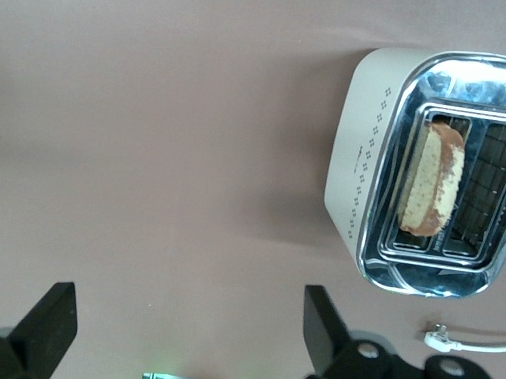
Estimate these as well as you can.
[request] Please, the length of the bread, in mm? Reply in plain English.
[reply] Approximately 109 millimetres.
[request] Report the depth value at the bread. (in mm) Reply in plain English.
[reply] I'd estimate 352 millimetres.
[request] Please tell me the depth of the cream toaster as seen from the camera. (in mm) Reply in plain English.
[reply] Roughly 400 millimetres.
